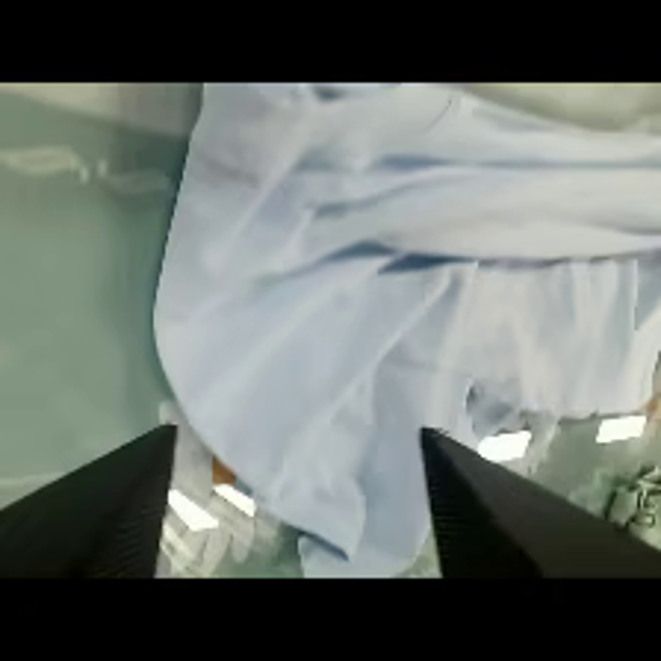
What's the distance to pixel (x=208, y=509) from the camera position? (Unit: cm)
Roughly 31.2 centimeters from the viewpoint.

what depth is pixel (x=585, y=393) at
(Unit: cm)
About 60.6 centimeters.

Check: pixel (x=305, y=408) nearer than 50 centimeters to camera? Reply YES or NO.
YES

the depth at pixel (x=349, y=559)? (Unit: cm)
40.5 centimeters.

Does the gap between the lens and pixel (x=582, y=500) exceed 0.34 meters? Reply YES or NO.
YES

